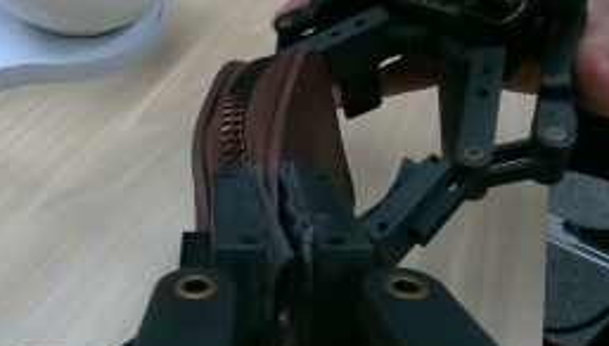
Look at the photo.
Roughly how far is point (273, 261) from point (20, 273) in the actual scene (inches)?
7.5 in
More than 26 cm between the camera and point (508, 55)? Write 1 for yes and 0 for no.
0
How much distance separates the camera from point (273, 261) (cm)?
7.9 cm
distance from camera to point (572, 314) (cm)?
119.8 cm
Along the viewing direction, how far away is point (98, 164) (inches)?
10.9 in
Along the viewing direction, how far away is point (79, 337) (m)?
0.210 m
